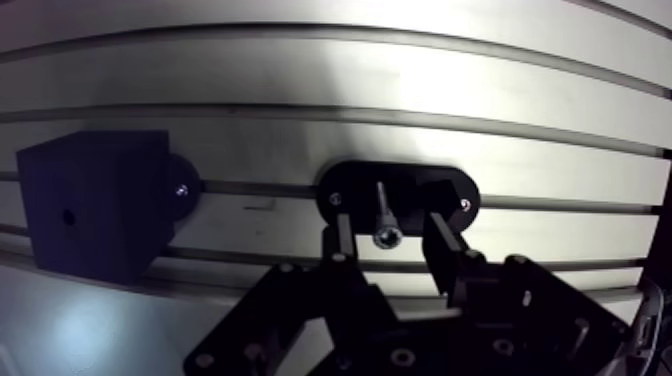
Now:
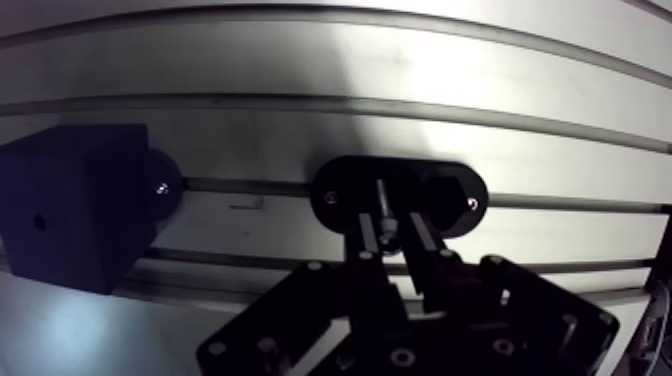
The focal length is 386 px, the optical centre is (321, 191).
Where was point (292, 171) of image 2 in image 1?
[300, 175]
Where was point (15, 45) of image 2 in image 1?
[41, 55]
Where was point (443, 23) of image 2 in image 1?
[438, 39]
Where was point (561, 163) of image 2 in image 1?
[550, 167]
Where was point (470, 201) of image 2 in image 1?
[463, 202]
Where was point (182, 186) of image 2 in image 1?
[200, 188]
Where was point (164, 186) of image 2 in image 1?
[184, 188]
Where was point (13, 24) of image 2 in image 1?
[40, 35]
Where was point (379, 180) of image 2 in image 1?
[379, 182]
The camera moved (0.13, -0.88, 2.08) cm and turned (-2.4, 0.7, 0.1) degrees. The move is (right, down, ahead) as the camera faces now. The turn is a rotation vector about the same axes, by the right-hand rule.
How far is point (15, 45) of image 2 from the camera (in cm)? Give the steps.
In image 1: (41, 55)
Lens distortion: too large to triangulate
Depth by eye: about 19.0 cm
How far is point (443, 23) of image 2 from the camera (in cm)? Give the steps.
In image 1: (438, 39)
Lens distortion: too large to triangulate
Depth by eye: about 19.3 cm
